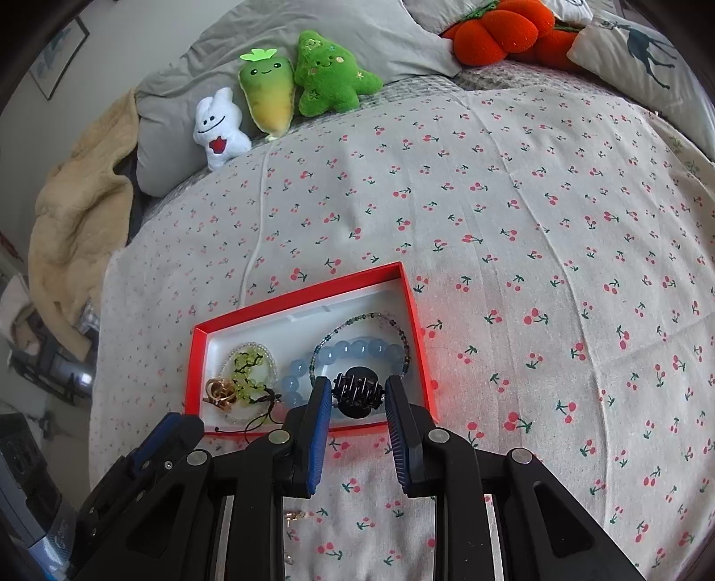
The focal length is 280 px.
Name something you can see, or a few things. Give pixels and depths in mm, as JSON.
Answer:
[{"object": "red box", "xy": [416, 322], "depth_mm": 143}]

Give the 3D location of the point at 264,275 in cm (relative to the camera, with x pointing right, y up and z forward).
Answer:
(-9.6, 4.0, 26.7)

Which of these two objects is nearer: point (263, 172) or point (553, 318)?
point (553, 318)

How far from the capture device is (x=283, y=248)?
0.279 meters

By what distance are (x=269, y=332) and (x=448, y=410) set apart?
0.138m

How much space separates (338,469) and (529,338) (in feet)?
0.522

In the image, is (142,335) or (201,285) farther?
(142,335)

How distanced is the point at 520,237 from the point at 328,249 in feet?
0.569

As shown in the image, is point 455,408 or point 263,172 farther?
point 263,172

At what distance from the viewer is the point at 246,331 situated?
0.203 metres

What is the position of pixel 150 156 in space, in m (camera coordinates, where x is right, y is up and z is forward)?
(-0.561, 0.425, 0.489)

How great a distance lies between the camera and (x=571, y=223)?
0.186 metres

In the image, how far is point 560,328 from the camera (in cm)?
15.6

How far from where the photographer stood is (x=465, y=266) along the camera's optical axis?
20.0 cm

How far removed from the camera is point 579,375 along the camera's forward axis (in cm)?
13.6

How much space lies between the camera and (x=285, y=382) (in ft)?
0.555

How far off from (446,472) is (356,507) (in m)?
0.124

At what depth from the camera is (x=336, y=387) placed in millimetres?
128
